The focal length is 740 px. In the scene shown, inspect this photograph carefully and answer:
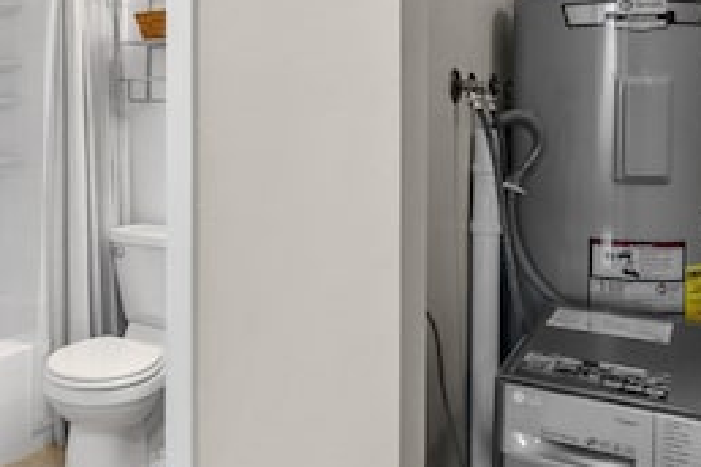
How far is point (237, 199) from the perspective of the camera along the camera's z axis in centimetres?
113

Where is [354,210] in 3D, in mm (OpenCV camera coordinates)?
(-4, -37, 1070)

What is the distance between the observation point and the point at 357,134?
3.46 feet

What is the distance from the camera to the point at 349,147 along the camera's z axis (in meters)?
1.06

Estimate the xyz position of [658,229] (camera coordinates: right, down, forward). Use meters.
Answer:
(0.62, -0.03, 1.79)

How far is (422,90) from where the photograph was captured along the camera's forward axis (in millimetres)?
1109

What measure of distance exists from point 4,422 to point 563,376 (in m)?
2.18

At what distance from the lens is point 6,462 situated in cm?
275

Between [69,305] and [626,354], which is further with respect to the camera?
[69,305]

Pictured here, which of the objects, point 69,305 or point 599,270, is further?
point 69,305

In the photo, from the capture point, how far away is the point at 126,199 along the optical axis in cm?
328

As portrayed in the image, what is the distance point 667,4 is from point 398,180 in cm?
98

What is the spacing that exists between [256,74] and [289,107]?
0.24 ft

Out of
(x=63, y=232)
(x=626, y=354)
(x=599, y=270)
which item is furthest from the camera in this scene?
(x=63, y=232)

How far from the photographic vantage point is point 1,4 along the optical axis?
10.1ft

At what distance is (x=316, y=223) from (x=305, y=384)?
24 cm

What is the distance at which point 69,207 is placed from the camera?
2.94 metres

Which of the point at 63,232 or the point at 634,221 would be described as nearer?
the point at 634,221

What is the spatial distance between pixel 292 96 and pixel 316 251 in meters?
0.23

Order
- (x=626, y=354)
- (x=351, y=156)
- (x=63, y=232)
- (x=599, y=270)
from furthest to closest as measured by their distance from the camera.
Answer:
(x=63, y=232) > (x=599, y=270) > (x=626, y=354) > (x=351, y=156)

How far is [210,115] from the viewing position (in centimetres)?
112

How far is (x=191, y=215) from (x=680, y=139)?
113 cm

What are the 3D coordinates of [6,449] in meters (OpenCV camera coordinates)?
(-1.32, 0.83, 2.74)
